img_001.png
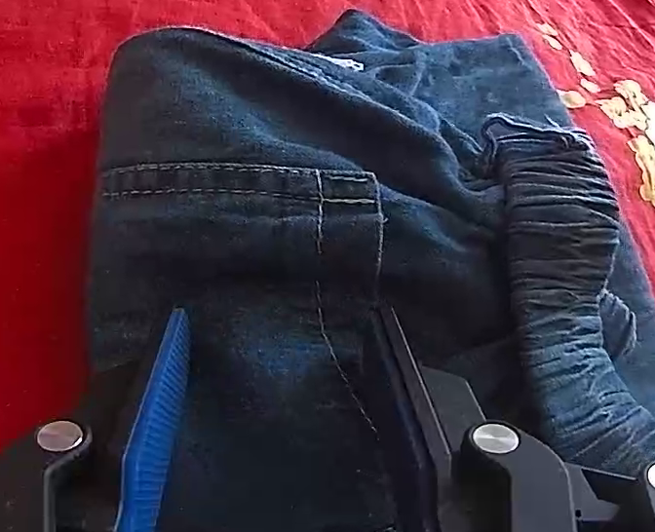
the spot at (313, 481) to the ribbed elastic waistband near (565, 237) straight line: 8.2 cm.
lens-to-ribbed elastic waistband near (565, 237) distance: 14.0 cm.
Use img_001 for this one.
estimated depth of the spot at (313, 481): 11.0 cm.
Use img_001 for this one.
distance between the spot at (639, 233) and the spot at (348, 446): 20.2 cm.
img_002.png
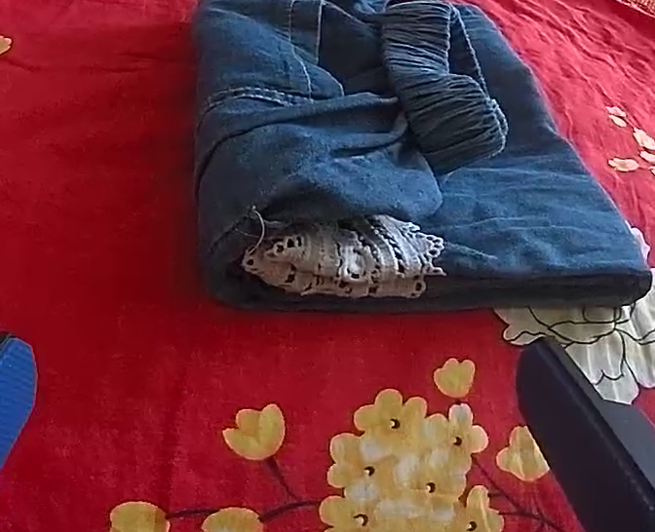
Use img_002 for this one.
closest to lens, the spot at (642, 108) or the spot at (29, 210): The spot at (29, 210).
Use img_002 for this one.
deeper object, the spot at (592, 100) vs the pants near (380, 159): The spot at (592, 100).
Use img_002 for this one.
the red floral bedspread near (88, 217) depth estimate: 21.4 cm.
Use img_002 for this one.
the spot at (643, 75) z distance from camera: 45.2 cm.
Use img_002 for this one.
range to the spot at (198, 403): 18.2 cm.
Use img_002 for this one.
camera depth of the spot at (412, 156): 21.4 cm.
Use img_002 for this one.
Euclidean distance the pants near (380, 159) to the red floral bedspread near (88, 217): 11.1 cm.
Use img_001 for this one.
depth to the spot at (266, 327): 12.4 cm.
